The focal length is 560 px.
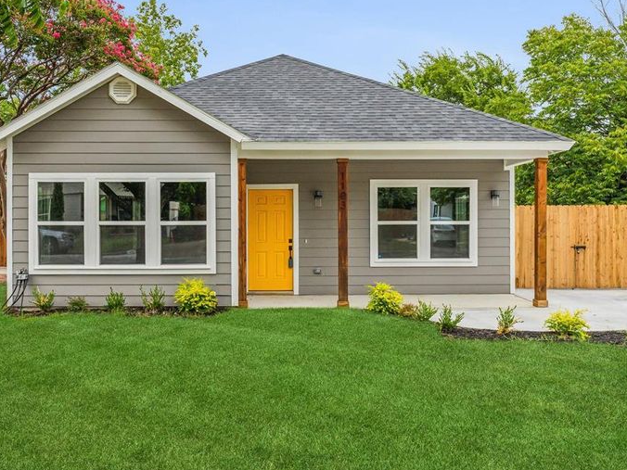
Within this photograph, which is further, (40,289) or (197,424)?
(40,289)

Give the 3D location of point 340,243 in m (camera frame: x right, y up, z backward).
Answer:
(0.45, -0.14, -9.29)

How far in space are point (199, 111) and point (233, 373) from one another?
15.7 ft

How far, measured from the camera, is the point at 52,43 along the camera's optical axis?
1347 centimetres

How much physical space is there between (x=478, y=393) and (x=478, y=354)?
1.24 meters

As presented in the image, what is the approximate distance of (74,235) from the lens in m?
9.22

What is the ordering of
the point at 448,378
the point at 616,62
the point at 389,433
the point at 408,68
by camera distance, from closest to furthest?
the point at 389,433 < the point at 448,378 < the point at 616,62 < the point at 408,68

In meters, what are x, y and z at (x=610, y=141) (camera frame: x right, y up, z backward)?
(9.29, 2.93, -17.44)

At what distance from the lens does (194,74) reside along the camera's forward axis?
2891 centimetres

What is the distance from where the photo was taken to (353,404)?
472 cm

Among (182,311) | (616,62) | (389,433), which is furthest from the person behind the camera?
(616,62)

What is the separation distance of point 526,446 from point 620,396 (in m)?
1.56

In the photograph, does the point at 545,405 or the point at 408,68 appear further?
the point at 408,68

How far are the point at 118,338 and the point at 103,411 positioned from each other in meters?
2.28

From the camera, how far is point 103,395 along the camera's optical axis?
4984 mm

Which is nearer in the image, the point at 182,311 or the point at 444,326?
the point at 444,326

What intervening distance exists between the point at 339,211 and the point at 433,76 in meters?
19.6

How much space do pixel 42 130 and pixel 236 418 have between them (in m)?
6.76

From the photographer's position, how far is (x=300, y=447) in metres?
3.92

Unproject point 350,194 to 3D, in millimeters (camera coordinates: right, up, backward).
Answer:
(707, 785, -10829)

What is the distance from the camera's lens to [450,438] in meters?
4.03

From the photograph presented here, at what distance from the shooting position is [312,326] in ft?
24.7

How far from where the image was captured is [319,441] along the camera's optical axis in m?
4.01
